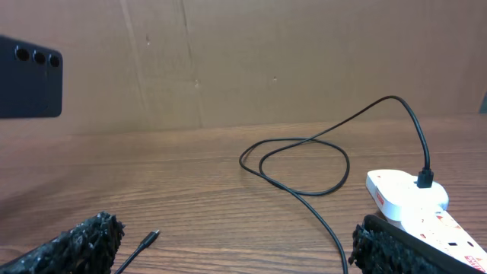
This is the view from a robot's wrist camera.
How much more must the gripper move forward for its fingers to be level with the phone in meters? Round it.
0.18 m.

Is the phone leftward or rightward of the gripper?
Left.

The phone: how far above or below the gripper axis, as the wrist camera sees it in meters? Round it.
Up: 0.04 m.

